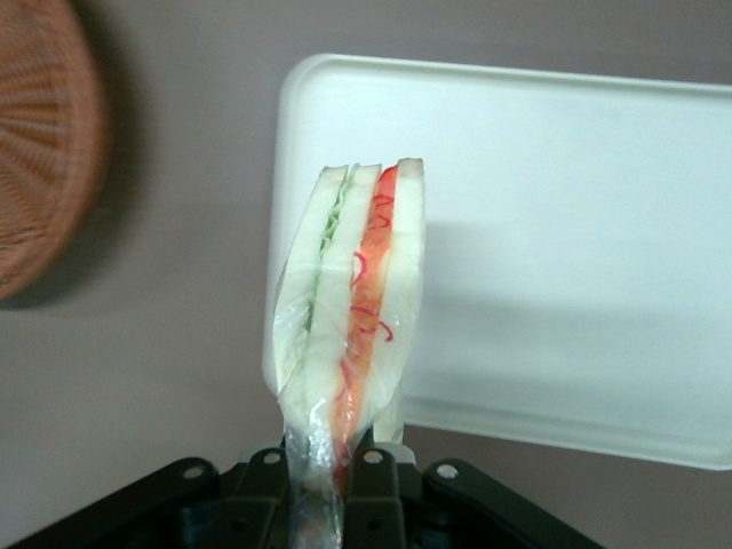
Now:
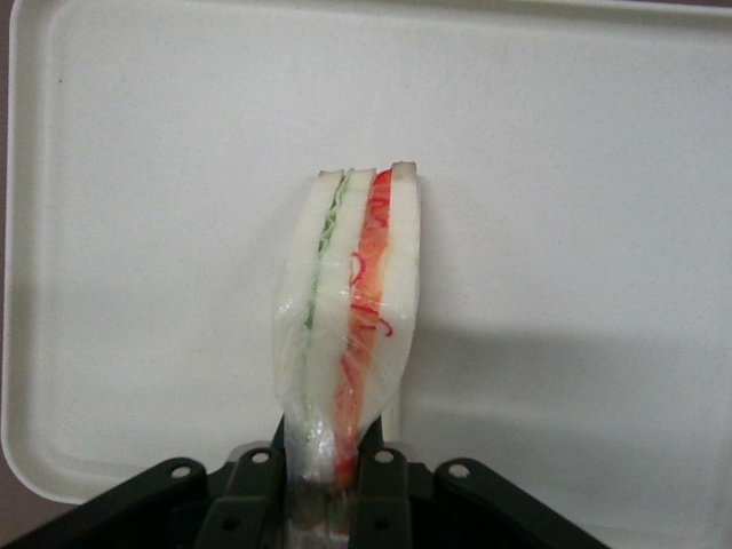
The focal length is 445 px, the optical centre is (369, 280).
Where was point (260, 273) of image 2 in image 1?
[443, 261]
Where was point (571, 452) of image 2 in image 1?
[649, 383]
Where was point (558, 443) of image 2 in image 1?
[640, 377]
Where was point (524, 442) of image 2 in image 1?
[617, 376]
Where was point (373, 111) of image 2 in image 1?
[528, 154]
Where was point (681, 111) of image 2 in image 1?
out of view
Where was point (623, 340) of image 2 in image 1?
[691, 310]
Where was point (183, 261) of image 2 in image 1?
hidden
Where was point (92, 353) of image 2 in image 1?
hidden
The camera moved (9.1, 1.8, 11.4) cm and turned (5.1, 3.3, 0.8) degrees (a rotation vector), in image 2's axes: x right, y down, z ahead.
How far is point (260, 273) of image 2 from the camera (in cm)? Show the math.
Match in image 1: (443, 261)
Lens distortion: small
Without the rotation = (443, 261) rotated by (-5.1, -3.3, -0.8) degrees = (417, 300)
Disparity in x = 417 - 260 = 157 px
Pixels from centre = 417 - 369 = 48 px
Depth = (focal length × move right - pixels from centre × move ahead) / disparity = (445 × 9.1 - 48 × 11.4) / 157 = (4049.5 - 547.2) / 157 = 3502.3 / 157 = 22.3 cm
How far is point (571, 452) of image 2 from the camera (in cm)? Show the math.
Match in image 1: (649, 383)
Lens distortion: small
Without the rotation = (649, 383) rotated by (-5.1, -3.3, -0.8) degrees = (622, 418)
Disparity in x = 622 - 571 = 51 px
Pixels from centre = 622 - 369 = 253 px
Depth = (focal length × move right - pixels from centre × move ahead) / disparity = (445 × 9.1 - 253 × 11.4) / 51 = (4049.5 - 2884.2) / 51 = 1165.3 / 51 = 22.8 cm
